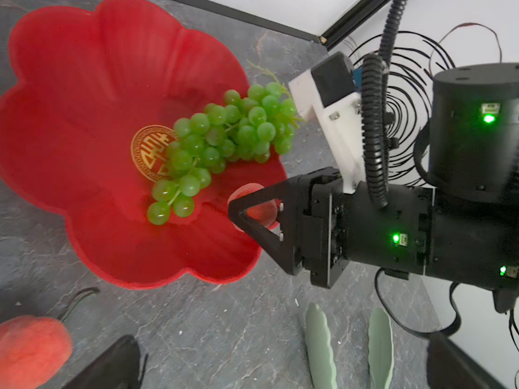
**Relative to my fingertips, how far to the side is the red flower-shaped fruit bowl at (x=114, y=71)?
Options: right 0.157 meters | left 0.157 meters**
left 0.157 meters

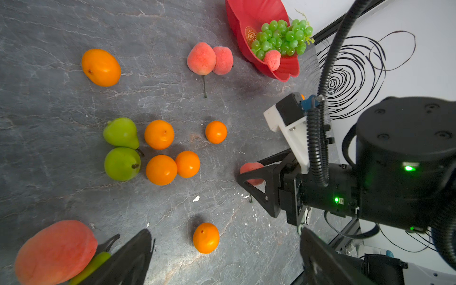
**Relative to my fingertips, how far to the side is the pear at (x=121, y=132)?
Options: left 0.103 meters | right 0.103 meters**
left 0.103 meters

